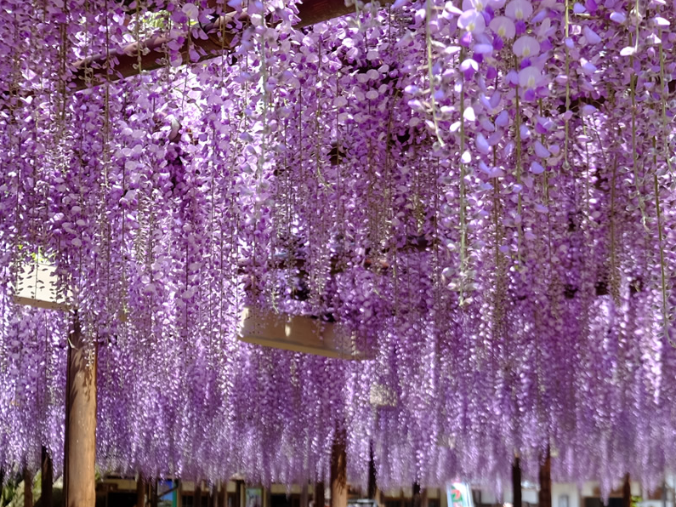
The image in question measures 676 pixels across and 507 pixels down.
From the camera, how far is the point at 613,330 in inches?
258

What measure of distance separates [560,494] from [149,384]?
79.0 feet

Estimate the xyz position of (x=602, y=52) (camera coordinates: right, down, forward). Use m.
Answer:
(0.55, -0.42, 2.30)

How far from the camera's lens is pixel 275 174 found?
3.90 meters

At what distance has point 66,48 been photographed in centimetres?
255

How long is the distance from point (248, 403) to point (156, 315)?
362 centimetres

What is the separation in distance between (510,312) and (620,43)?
3672mm

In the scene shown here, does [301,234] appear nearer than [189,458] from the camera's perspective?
Yes

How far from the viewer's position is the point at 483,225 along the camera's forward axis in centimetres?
377

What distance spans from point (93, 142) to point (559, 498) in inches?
1128

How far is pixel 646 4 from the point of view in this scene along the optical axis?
2.08 meters

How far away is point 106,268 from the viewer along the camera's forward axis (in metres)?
4.03

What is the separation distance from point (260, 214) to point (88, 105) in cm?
119

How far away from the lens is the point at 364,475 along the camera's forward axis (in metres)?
16.1

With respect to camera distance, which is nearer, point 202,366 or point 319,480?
point 202,366

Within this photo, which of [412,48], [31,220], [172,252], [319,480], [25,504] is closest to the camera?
[412,48]

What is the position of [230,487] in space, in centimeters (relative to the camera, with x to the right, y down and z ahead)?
(-207, 449, 2067)

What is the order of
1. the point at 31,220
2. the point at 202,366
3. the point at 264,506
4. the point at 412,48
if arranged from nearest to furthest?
the point at 412,48 < the point at 31,220 < the point at 202,366 < the point at 264,506

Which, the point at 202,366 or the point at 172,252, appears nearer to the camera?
the point at 172,252

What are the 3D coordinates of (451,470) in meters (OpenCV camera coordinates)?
(1.52, 2.89, 14.38)

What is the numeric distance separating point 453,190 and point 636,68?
46.2 inches

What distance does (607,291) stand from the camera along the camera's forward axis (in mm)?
5588

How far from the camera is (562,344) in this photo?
6602 millimetres
